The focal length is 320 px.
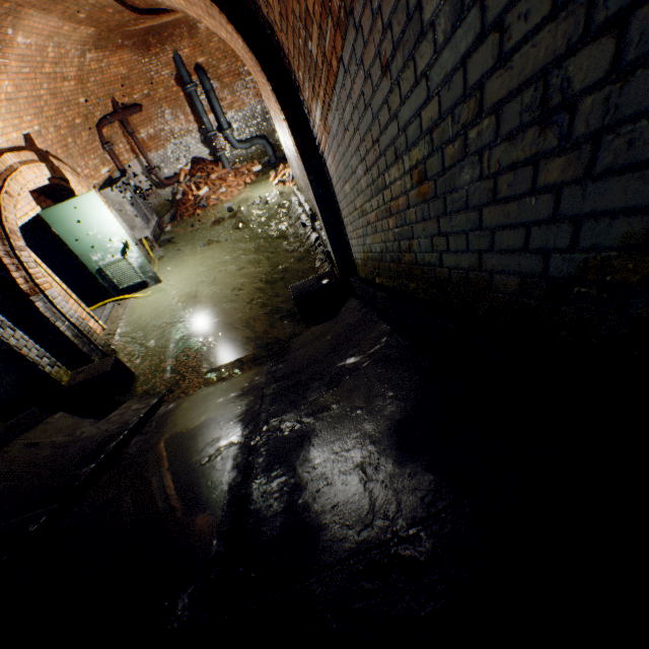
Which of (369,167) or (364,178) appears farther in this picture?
(364,178)

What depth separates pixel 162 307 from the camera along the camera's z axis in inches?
275

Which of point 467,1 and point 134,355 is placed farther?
point 134,355

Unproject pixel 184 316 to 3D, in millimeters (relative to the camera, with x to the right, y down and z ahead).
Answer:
(-2845, -154, 6574)

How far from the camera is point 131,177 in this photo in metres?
8.56

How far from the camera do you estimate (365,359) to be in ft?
8.16

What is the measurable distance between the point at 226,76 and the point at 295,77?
10000mm

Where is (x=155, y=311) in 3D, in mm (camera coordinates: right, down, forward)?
(-3573, -268, 6867)

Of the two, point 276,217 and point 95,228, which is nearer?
point 95,228

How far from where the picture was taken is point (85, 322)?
522cm

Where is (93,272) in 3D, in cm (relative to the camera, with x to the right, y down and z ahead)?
(-483, -109, 679)

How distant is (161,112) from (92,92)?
2.44m

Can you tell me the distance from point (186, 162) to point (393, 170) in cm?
1164

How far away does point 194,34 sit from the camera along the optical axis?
920cm

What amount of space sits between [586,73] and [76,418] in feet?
18.0

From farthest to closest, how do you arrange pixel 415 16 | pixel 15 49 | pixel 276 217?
pixel 276 217
pixel 15 49
pixel 415 16

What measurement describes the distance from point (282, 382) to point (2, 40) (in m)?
6.21

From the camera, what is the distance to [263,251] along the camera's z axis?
7.73 meters

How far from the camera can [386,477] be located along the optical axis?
1371mm

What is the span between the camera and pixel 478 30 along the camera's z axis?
84 cm

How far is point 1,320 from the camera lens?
4.01m

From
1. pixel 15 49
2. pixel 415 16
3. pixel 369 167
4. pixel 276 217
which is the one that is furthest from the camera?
pixel 276 217

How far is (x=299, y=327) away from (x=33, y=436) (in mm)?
3539
